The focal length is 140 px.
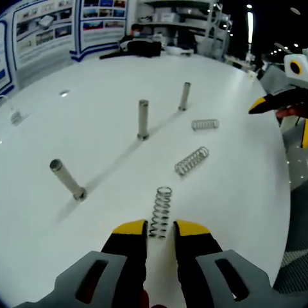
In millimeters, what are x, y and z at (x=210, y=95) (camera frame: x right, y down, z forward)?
(159, -168, 337)

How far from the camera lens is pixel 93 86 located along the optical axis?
33.3 centimetres

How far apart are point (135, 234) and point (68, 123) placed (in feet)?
0.76

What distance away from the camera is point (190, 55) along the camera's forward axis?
0.97 m

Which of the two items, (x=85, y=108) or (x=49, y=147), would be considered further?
(x=85, y=108)

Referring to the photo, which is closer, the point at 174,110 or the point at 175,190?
the point at 175,190

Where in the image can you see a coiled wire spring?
(161,212)

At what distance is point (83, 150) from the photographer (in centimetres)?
17.5

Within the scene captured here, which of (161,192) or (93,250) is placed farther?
(161,192)

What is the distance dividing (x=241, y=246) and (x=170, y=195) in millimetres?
102

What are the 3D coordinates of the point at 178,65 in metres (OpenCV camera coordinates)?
(0.121, -0.447, 0.577)

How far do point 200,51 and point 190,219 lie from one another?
8.113 feet

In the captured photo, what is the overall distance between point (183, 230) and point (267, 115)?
1.548 feet

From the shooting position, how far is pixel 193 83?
1.294ft

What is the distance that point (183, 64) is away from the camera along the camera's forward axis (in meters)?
0.62

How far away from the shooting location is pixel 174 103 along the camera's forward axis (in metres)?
0.28

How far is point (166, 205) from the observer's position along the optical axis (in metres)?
0.13

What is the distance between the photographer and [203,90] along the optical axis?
0.35 m
